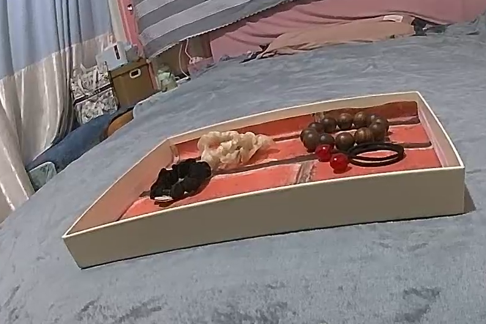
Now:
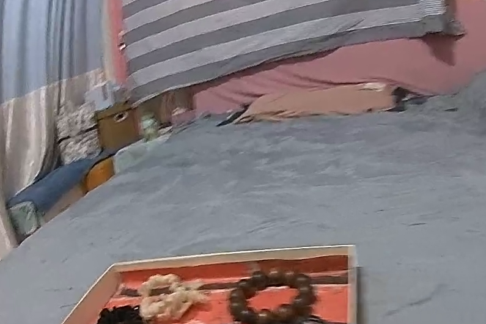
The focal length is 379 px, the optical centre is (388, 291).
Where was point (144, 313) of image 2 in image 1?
[209, 159]
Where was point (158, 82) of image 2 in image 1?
[172, 34]
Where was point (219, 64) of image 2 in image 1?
[234, 10]
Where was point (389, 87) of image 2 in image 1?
[407, 18]
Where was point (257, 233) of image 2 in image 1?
hidden
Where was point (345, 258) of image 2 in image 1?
[413, 103]
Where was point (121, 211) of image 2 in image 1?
[159, 125]
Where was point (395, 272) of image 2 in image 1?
[459, 116]
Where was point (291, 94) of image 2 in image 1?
[311, 30]
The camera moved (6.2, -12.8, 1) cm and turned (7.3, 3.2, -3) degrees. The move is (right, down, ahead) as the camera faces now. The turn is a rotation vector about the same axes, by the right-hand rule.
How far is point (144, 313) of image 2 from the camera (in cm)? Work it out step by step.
In image 1: (209, 159)
Lens distortion: too large to triangulate
Estimated depth ≈ 33.8 cm
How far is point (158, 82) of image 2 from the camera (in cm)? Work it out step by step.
In image 1: (172, 34)
Lens distortion: too large to triangulate
Estimated depth ≈ 149.9 cm
